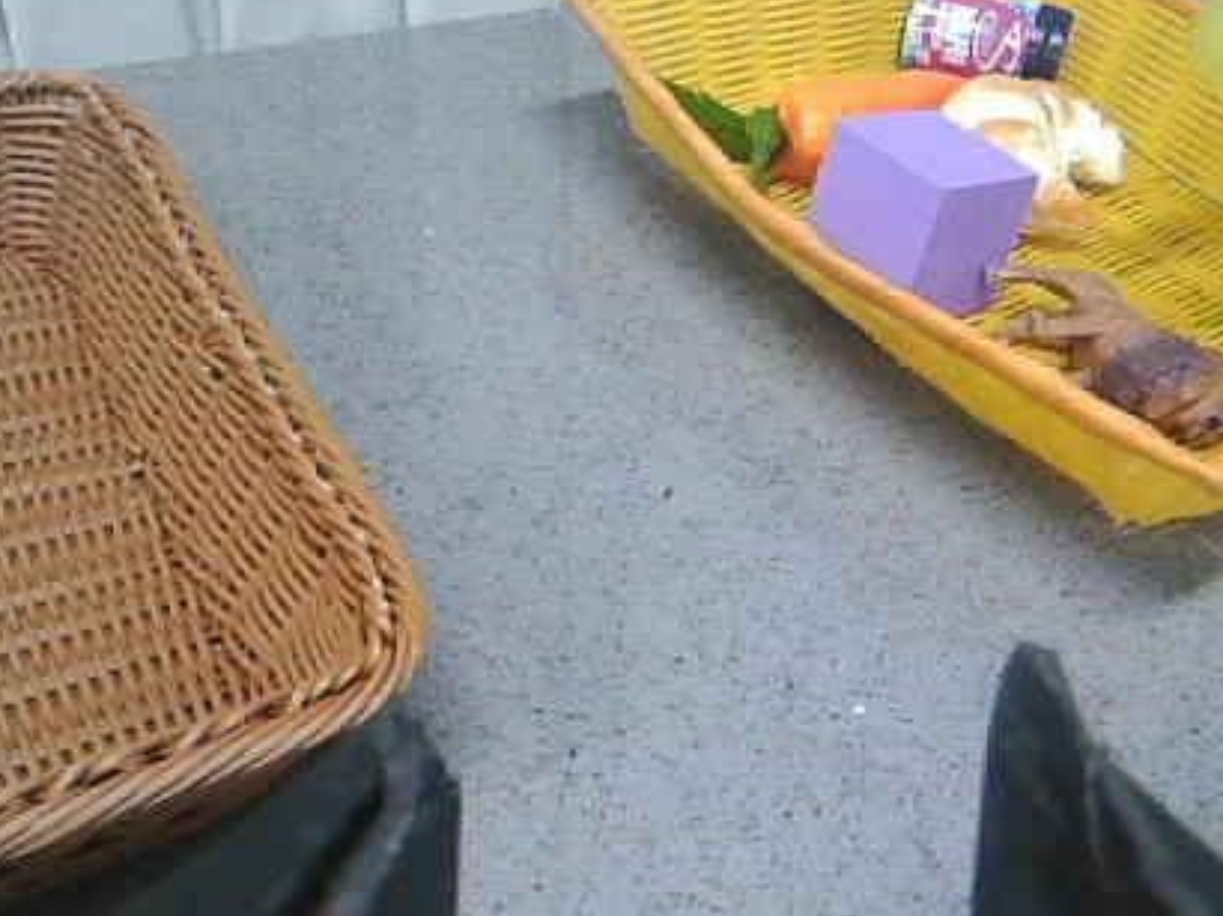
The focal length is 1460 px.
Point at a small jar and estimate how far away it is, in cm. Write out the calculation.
Pixel: (961, 28)
Opposite edges: (909, 20), (1064, 51)
Size in the image = sqrt((1064 - 909)**2 + (51 - 20)**2) = 158 px
Actual size ~ 7.5 cm
Depth = focal length * actual size / size in the image = 1460 * 7.5 / 158 = 69.3 cm
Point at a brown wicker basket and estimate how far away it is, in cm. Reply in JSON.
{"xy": [99, 571], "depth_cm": 42.1}
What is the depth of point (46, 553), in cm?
42.4
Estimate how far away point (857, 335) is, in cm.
57.8
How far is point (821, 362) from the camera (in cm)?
56.1
